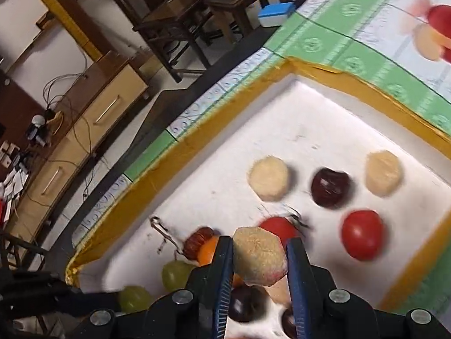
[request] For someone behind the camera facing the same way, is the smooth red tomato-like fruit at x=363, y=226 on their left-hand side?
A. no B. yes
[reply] A. no
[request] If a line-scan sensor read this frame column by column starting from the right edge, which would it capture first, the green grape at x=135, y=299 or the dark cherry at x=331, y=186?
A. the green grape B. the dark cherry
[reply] B. the dark cherry
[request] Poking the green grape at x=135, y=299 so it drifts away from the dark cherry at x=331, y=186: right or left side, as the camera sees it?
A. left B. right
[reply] B. right
